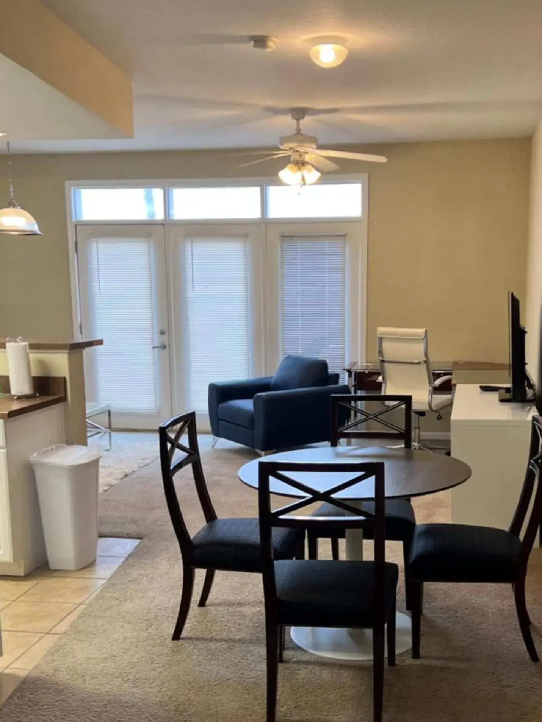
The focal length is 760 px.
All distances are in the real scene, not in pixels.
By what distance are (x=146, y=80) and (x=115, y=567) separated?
277 centimetres

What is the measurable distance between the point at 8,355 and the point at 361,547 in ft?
7.43

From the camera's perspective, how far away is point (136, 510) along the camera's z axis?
4.99m

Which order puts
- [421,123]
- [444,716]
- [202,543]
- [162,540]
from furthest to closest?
1. [421,123]
2. [162,540]
3. [202,543]
4. [444,716]

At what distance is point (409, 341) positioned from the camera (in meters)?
6.00

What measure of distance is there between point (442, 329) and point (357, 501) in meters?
4.36

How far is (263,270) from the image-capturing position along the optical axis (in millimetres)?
7172

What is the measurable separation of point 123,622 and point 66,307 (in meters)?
4.73

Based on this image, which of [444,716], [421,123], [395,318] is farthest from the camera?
[395,318]

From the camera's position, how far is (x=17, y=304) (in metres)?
7.62

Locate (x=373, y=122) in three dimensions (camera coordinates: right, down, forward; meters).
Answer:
(0.78, -1.78, 5.80)

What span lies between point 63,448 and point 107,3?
6.95 ft

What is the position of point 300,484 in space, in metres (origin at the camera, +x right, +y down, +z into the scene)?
(0.10, 0.40, 2.44)

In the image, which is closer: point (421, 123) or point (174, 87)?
point (174, 87)

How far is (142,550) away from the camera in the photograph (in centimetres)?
422

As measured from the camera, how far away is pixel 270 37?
372cm

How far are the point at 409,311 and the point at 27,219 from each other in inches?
128

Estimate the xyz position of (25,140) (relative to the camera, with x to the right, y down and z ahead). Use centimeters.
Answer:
(-162, -145, 529)

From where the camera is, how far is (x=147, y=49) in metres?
3.95

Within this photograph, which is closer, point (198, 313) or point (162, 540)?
point (162, 540)

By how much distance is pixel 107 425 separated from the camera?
7.56m

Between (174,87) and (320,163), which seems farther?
(320,163)

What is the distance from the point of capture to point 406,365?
6056 millimetres
